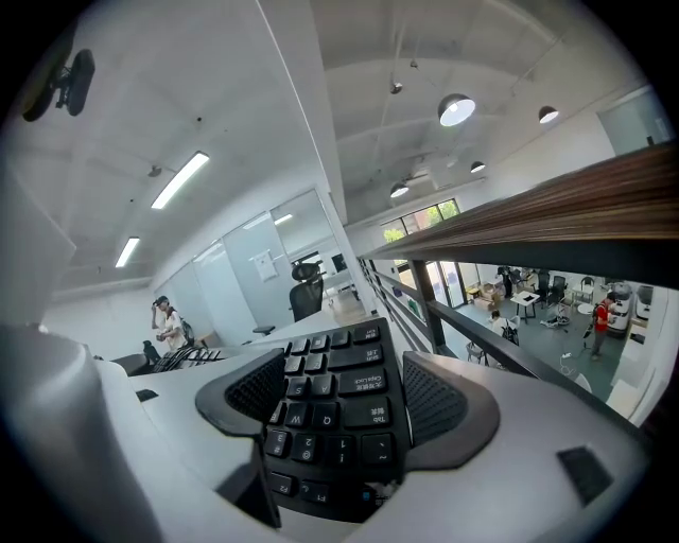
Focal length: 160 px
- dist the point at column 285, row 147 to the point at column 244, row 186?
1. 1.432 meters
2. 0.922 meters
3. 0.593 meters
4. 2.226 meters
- 2.
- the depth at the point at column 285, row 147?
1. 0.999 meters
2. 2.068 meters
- 2.
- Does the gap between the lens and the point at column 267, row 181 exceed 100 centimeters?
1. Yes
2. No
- 1.
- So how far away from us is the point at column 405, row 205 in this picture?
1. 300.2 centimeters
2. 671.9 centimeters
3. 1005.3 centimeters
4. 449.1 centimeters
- 4.
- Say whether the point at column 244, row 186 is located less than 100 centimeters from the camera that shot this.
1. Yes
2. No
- 2.
